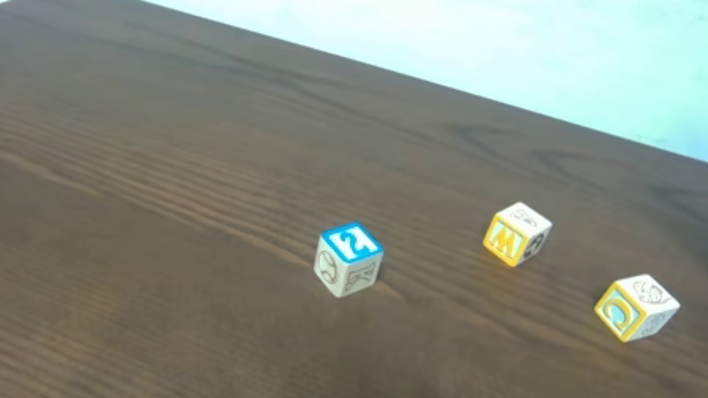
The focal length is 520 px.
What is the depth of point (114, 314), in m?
0.281
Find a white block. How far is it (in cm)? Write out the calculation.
Pixel: (518, 229)
Endpoints: (500, 257), (532, 210)
Span in pixels = √((532 - 500)² + (257 - 210)²) = 57 px
Physical span ≈ 4.0 cm
Distance = focal length × physical span / span in pixels = 520 × 4.0 / 57 = 36.5 cm
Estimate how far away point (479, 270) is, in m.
0.358
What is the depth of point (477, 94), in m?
0.607
